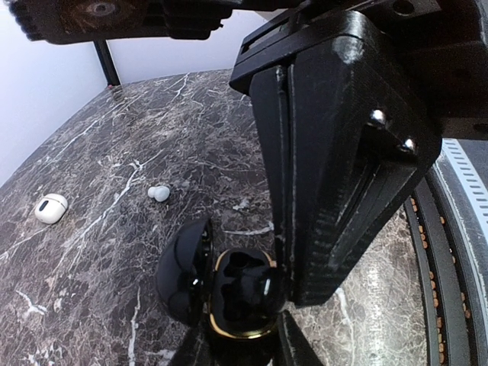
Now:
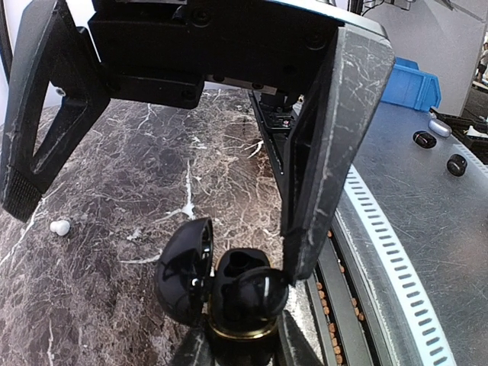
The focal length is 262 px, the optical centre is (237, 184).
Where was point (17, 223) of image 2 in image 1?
[111, 188]
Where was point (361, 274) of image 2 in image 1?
[472, 268]
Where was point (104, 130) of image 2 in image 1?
[205, 100]
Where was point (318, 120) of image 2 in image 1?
moved
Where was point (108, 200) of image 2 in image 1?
[213, 168]
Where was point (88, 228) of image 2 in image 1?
[189, 195]
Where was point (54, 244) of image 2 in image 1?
[151, 210]
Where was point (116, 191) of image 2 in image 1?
[221, 159]
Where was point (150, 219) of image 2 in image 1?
[259, 189]
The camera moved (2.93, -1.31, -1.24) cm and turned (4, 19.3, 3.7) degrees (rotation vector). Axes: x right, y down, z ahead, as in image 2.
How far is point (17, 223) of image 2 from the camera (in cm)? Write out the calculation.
In image 1: (111, 188)
Lens distortion: too large to triangulate
Depth by eye ≈ 26.4 cm
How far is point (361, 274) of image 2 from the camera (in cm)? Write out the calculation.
In image 1: (472, 268)
Lens distortion: too large to triangulate
Depth by eye ≈ 22.9 cm
